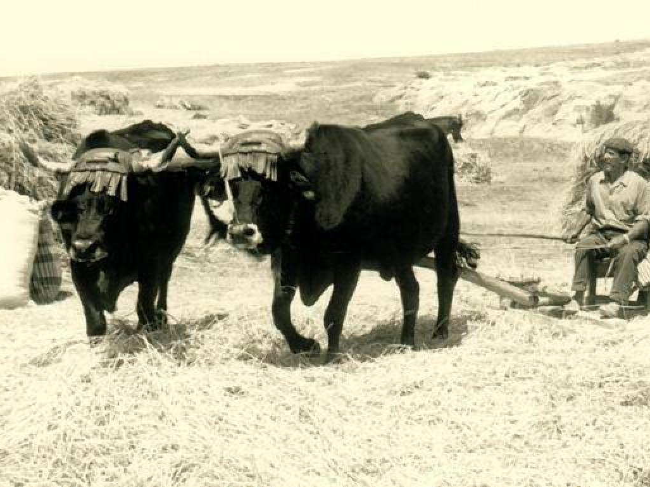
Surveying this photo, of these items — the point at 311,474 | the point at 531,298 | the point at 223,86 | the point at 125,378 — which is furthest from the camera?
the point at 223,86

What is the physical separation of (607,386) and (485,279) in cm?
231

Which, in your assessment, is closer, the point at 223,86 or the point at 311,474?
the point at 311,474

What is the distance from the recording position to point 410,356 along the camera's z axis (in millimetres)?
6699

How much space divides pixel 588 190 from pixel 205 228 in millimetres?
5688

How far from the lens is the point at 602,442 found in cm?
501

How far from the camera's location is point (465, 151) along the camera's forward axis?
1952cm

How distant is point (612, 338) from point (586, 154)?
17.3ft

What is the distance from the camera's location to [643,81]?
1099 inches

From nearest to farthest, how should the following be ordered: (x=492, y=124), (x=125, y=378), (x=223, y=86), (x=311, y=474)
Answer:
(x=311, y=474) < (x=125, y=378) < (x=492, y=124) < (x=223, y=86)

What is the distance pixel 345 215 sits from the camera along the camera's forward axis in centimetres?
642

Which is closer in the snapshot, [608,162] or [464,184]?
[608,162]

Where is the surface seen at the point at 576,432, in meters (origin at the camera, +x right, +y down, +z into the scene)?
(1.25, 0.94, 5.15)

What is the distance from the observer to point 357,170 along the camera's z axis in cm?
654

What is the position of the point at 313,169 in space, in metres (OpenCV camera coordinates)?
(-0.07, -0.45, 6.33)

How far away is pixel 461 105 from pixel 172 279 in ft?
68.7

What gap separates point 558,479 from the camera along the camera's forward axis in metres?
4.63

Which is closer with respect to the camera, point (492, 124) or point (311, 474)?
point (311, 474)

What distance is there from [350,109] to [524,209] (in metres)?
18.5

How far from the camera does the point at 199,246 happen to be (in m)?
11.9

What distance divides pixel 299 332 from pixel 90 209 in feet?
6.26

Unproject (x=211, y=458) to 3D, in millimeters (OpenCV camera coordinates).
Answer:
(-502, 955, 4623)

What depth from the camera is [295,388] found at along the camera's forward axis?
5650mm
